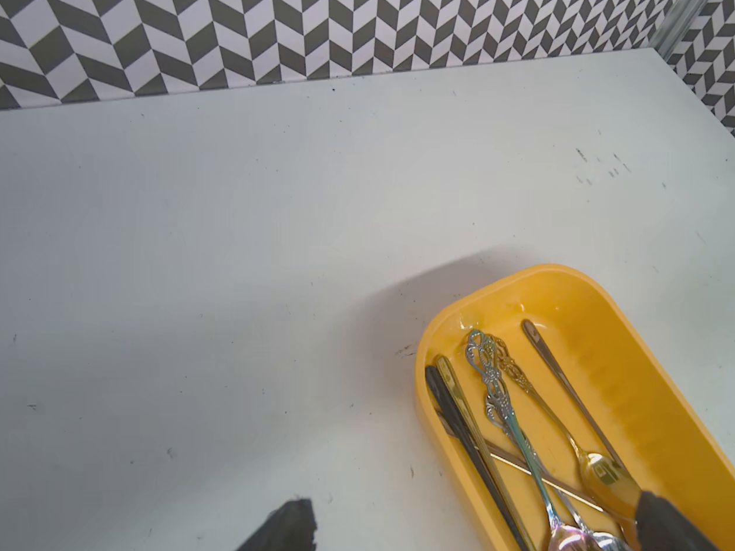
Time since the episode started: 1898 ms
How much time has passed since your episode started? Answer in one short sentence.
1898 ms have passed since the episode started.
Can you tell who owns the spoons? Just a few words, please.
Can't tell from the photo
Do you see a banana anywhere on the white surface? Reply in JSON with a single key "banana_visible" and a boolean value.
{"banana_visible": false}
Pixel (388, 365) is less than 730mm from camera, true?
yes
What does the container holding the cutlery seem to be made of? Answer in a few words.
Smooth, shiny plastic
